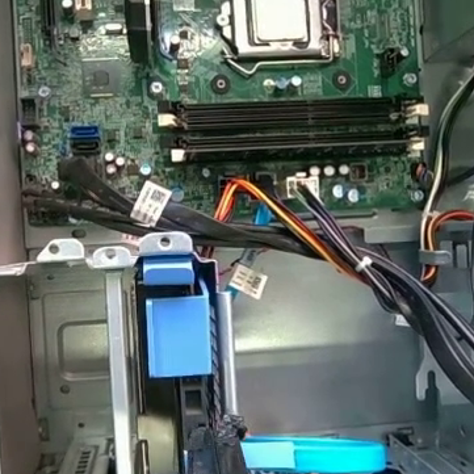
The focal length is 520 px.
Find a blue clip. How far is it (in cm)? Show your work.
Pixel: (297, 454)
Endpoints: (313, 471), (314, 437)
Size in pixels = sqrt((314 - 313)**2 + (471 - 437)**2) = 34 px
Actual size ~ 1.1 cm
Distance = focal length * actual size / size in pixels = 520 * 1.1 / 34 = 16.8 cm
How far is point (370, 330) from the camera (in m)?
0.340
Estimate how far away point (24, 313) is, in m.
0.304
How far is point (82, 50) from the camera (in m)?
0.309
